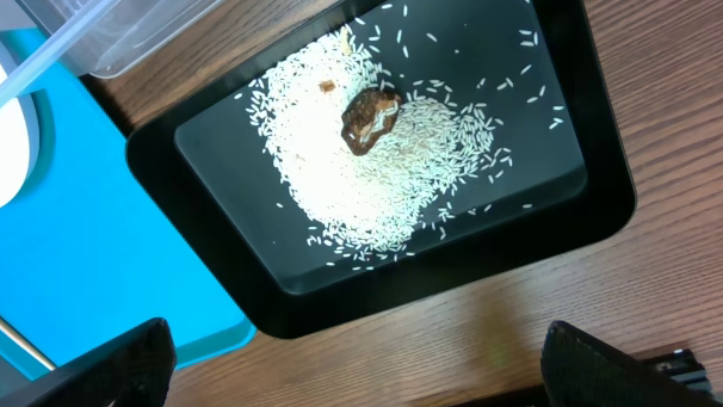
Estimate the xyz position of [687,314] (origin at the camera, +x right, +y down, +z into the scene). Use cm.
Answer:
(24.8, 8.4, 29.6)

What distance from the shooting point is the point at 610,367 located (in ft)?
0.235

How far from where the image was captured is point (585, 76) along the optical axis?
8.12 inches

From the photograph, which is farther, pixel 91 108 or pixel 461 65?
pixel 91 108

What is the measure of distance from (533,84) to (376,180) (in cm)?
11.5

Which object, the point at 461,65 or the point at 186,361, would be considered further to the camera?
the point at 186,361

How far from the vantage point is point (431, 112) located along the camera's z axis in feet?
0.801

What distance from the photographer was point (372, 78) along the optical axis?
0.782 ft

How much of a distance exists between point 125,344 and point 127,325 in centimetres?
36.1

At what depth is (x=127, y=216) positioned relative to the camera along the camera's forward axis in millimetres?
313

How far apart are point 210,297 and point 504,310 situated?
9.94 inches

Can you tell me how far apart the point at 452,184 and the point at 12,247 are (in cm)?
39.2

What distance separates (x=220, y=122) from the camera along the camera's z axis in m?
0.264

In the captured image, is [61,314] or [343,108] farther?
[61,314]

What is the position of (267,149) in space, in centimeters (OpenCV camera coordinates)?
(-6.5, -3.8, 26.9)

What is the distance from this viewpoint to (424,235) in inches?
11.32

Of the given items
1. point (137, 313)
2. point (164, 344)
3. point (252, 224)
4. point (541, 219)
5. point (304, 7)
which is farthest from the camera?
point (137, 313)

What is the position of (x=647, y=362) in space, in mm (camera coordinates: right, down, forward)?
(235, 130, 320)

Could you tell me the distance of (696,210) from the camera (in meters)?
0.257

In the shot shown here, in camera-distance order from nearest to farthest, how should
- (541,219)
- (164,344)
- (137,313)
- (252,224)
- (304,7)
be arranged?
(164,344) → (304,7) → (541,219) → (252,224) → (137,313)

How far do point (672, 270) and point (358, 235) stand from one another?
22.8cm

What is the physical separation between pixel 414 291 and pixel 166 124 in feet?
0.683

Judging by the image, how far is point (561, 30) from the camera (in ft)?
0.680
